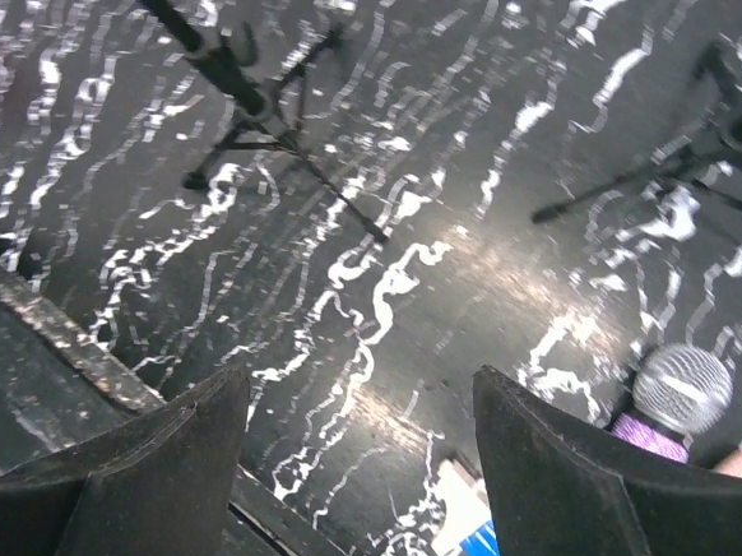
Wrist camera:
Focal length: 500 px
**Question:** Lateral offset direction of the purple rhinestone microphone relative to the TCP: left or right?
**Answer:** right

**Question:** Moving forward 0.04 m along where it's aimed, does the hand stay short of the purple rhinestone microphone?
**Answer:** yes

